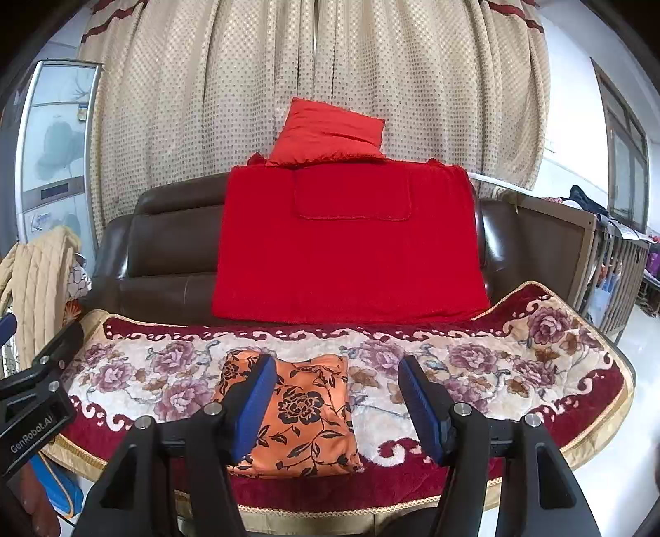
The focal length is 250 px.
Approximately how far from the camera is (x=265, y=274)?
2.291 feet

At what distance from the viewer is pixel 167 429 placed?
0.07 m

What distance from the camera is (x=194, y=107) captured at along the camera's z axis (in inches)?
28.45

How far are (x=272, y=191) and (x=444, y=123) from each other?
77.0cm

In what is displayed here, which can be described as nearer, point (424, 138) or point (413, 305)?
point (413, 305)

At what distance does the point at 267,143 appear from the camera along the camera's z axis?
2.801ft

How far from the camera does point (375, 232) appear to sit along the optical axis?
72.6cm

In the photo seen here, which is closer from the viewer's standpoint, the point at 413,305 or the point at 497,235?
the point at 413,305

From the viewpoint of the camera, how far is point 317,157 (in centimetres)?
73.8

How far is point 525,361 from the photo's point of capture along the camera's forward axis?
1.589 ft

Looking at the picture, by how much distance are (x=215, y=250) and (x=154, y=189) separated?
44.0 centimetres

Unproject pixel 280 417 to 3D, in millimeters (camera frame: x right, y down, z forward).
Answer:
(-77, 181, 326)

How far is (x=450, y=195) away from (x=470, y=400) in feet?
2.12

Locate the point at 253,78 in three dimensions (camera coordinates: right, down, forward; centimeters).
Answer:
(-33.2, -86.6, 72.7)

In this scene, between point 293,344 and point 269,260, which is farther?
point 269,260

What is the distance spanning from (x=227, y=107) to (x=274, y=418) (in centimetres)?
107.4

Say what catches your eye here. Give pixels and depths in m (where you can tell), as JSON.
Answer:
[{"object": "red cushion", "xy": [330, 132], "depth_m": 0.782}, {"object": "red blanket", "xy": [351, 244], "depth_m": 0.721}, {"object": "floral sofa cover", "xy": [487, 364], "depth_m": 0.482}, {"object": "wooden crib", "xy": [611, 256]}]

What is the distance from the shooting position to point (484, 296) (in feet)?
2.28
